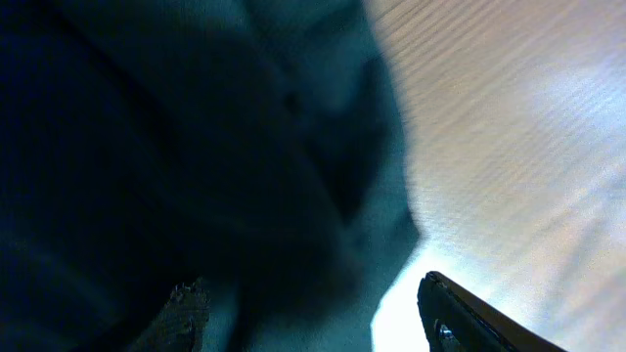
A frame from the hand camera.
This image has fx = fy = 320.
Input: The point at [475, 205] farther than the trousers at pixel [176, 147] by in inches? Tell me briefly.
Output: Roughly 1.6 inches farther from the camera.
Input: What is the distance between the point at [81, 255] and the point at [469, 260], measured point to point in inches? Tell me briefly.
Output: Looks like 6.1 inches.
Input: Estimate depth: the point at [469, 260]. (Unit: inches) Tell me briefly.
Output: Roughly 5.9 inches from the viewpoint.
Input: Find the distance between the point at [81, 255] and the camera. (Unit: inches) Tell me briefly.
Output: Close to 3.9 inches.
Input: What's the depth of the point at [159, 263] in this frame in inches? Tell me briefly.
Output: Close to 4.2 inches.
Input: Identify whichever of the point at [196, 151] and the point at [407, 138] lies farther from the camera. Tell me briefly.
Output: I'd go with the point at [407, 138].
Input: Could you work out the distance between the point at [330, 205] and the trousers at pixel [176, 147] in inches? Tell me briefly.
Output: Looks like 2.3 inches.
